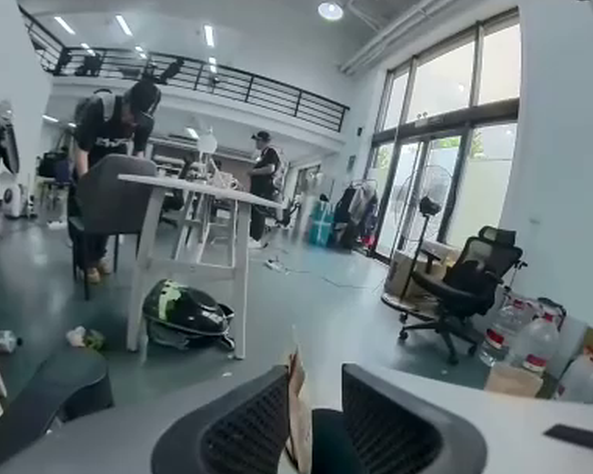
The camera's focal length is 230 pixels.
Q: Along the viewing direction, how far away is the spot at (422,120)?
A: 3486 mm.
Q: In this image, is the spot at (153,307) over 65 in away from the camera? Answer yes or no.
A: No.
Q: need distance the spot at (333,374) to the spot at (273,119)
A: 5555 mm.
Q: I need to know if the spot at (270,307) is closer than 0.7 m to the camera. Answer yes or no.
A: No.
